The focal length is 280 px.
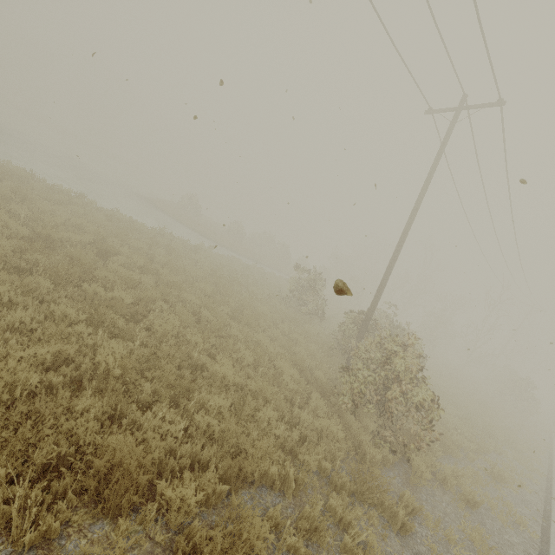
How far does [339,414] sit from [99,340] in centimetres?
629

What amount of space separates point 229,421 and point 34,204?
10.3 m

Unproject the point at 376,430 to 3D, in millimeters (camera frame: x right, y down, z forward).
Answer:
(2710, 4178, 7574)

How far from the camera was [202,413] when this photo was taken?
4816mm

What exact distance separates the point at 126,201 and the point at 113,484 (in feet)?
77.5

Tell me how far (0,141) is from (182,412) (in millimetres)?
24615

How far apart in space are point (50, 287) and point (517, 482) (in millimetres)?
15680

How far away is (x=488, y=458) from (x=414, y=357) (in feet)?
21.2

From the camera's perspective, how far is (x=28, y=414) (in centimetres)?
351

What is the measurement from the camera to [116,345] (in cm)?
519

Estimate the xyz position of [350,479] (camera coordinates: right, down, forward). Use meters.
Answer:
(1.49, 4.10, 5.64)

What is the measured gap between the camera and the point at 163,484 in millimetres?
3461

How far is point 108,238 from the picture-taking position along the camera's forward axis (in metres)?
10.9

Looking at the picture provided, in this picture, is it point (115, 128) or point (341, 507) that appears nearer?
point (341, 507)

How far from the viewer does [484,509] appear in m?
7.20

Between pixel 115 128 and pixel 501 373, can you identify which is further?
pixel 115 128

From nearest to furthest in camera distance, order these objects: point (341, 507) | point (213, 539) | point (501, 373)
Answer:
point (213, 539) → point (341, 507) → point (501, 373)

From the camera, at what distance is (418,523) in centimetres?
546

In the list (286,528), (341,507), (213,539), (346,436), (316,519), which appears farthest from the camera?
(346,436)

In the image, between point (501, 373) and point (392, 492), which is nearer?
point (392, 492)

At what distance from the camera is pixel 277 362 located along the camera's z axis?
312 inches
